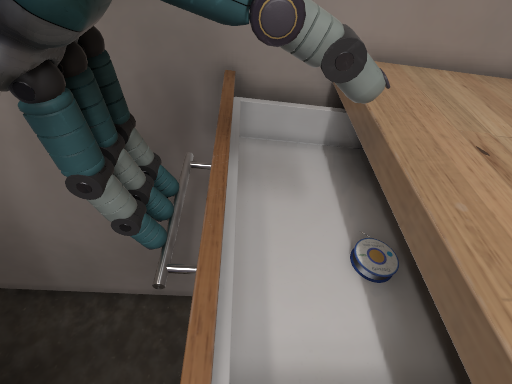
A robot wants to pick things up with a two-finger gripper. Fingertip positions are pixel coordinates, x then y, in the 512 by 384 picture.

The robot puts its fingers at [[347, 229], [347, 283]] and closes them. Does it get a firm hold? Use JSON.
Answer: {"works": false, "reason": "slips"}

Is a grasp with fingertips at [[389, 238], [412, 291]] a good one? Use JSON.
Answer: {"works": false, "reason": "slips"}

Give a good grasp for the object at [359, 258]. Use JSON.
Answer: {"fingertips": [[346, 243], [400, 282]]}

